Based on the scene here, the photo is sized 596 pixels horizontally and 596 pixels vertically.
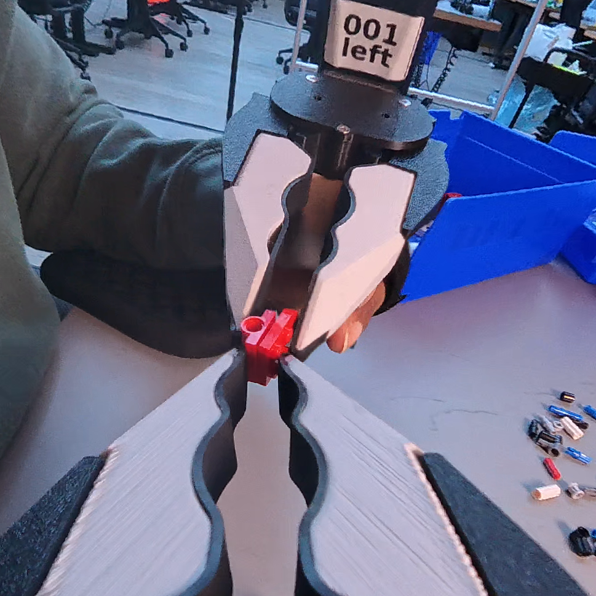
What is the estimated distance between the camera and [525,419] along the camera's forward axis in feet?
1.195

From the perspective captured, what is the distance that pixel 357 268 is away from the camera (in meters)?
0.175

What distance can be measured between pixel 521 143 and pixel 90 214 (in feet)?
1.635

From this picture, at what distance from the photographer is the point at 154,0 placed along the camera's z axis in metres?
4.646

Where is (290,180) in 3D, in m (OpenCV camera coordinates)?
(-0.004, -0.041, 0.205)

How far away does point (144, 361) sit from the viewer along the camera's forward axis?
0.333 meters

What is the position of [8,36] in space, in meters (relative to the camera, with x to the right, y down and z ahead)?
(-0.182, -0.155, 0.341)

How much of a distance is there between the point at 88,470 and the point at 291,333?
8.1cm

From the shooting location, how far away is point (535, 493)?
29.7 cm

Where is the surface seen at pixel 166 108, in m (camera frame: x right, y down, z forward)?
(-0.834, -1.102, 3.351)

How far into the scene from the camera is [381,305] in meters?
0.262

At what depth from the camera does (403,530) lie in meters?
0.074

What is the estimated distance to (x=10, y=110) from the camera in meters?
0.356

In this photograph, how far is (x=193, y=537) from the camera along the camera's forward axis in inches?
2.77
